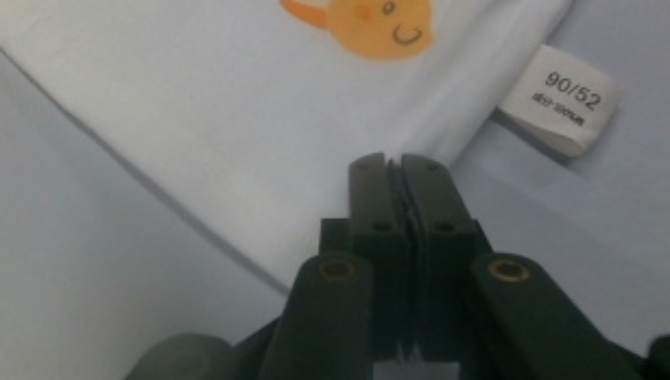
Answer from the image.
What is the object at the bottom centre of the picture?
a black robot gripper
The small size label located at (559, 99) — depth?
11 cm
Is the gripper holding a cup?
No, the gripper is not holding a cup.
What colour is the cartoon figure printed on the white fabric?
The cartoon figure is orange.
